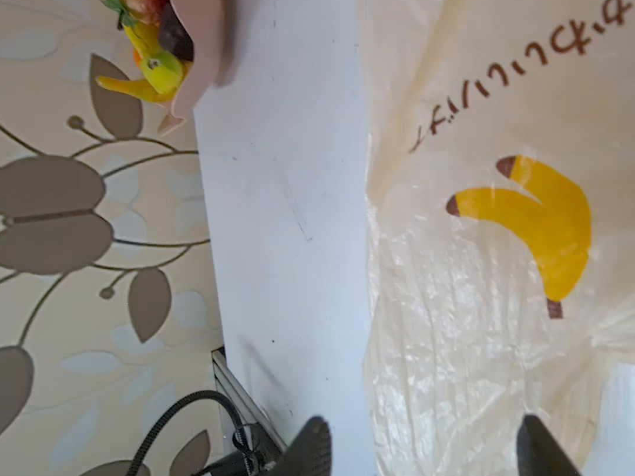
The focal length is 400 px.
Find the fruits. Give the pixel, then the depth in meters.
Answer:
[147,40], 0.433 meters

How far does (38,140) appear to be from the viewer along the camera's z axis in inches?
26.45

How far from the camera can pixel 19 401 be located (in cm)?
70.9

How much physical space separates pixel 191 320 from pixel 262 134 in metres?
0.513

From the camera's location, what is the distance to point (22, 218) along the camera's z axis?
0.675m

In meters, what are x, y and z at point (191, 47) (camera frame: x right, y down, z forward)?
(-0.114, -0.172, 0.412)

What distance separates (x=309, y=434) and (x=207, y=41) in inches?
15.46

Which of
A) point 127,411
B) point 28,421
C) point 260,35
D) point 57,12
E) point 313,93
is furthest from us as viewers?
point 127,411

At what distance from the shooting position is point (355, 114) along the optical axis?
0.244 metres

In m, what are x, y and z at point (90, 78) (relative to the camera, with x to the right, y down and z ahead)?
(-0.328, -0.227, 0.688)

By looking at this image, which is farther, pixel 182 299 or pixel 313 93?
pixel 182 299

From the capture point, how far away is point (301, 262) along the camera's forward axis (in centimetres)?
35.2

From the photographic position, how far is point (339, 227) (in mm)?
286

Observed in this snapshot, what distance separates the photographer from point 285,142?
0.336 m

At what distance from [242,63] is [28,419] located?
0.618 meters

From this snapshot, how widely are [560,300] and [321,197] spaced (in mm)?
189

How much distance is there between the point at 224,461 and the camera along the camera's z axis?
21.92 inches

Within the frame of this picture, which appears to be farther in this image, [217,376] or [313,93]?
[217,376]
